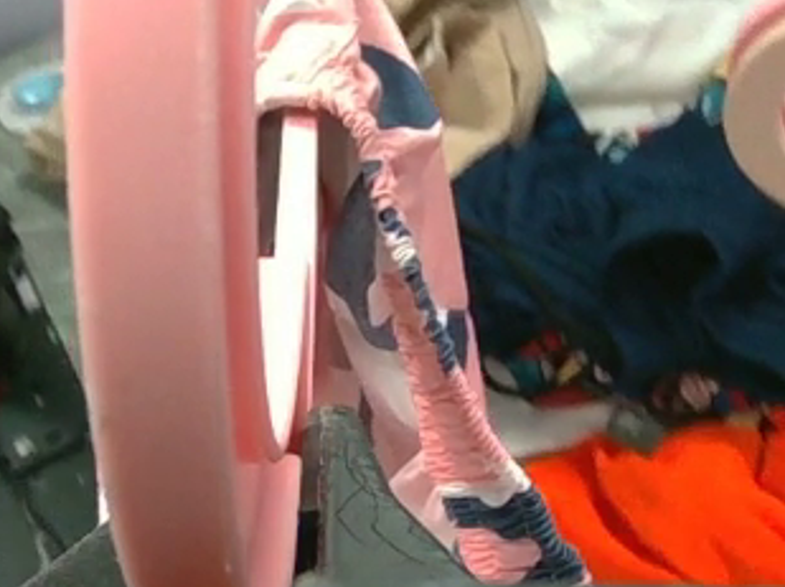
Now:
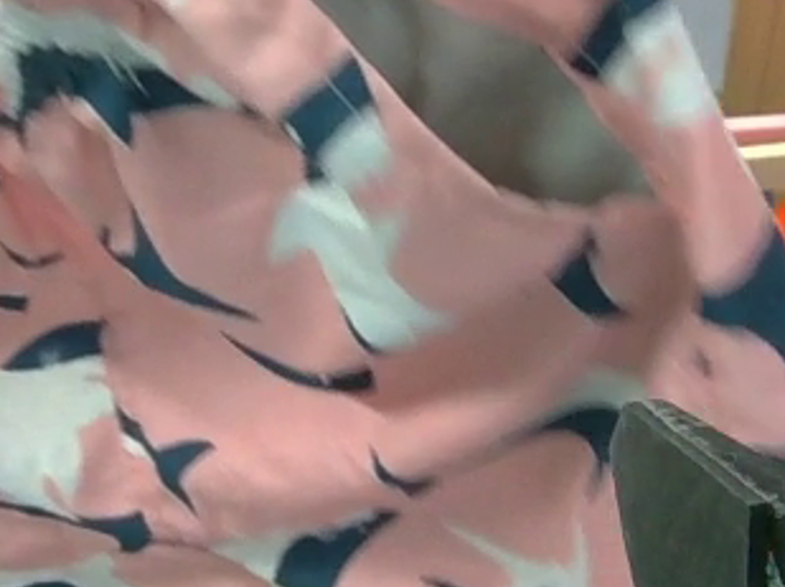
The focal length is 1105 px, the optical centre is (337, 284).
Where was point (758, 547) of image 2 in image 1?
on the gripper
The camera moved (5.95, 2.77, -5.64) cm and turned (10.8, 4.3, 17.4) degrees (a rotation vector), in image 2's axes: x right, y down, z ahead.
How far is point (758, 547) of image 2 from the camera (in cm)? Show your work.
Match in image 1: it moves with the camera, so can't triangulate
Depth ≈ 9.9 cm
